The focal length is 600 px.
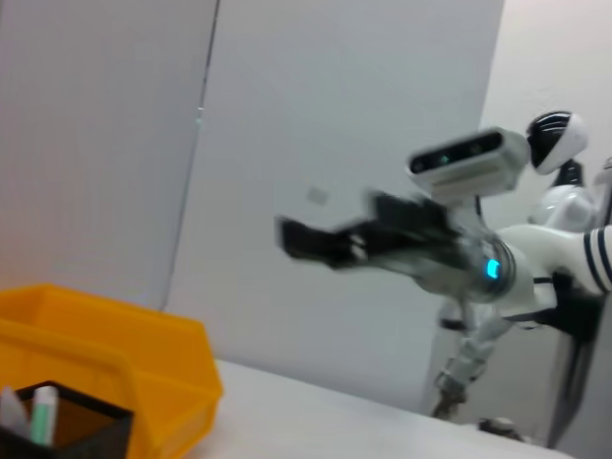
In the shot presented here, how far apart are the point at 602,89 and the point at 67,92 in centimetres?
228.3

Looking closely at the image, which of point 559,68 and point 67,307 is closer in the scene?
point 67,307

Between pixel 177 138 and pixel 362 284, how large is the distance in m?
0.333

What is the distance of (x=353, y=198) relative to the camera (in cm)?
85.5

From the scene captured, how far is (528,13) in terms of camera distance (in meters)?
2.402

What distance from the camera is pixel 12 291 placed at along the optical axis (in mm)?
570

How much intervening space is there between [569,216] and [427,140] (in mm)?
1161

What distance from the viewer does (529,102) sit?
242.3 cm

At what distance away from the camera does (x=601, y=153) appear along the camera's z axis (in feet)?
7.785

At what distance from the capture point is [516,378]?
244.8 cm

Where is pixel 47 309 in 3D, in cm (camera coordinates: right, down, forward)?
(-26.1, 8.1, 60.7)

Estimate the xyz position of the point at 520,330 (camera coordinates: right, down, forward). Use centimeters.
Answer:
(86.5, 40.7, 244.4)

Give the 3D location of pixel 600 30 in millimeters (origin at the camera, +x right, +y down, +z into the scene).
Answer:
(1146, -777, 2370)

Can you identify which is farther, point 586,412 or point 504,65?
point 504,65

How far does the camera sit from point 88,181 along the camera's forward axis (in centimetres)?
66.1

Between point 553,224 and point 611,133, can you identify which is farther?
point 611,133

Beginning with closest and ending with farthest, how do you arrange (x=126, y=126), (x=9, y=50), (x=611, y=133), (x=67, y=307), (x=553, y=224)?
(x=9, y=50), (x=67, y=307), (x=126, y=126), (x=553, y=224), (x=611, y=133)

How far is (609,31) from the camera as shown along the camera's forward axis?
7.760 ft

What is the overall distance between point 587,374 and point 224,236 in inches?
57.86

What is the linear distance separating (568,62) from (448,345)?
48.40 inches

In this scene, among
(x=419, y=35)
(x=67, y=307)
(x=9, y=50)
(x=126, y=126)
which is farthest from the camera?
(x=419, y=35)

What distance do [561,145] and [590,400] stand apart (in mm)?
816

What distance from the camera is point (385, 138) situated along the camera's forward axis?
846mm
